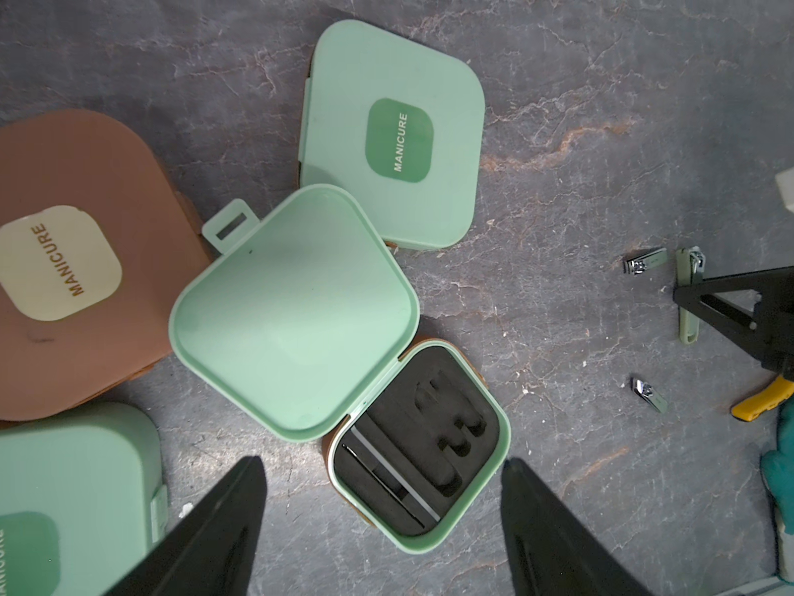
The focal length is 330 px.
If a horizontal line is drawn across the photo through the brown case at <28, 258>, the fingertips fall below it.
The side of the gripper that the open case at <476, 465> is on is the right.
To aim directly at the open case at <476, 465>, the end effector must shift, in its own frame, down.
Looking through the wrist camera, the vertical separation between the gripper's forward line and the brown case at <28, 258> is 3.8 centimetres up.
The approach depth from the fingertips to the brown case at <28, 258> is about 6.5 centimetres.
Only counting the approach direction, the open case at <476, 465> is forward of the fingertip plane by 9.5 centimetres.
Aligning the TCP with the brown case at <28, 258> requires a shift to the left.
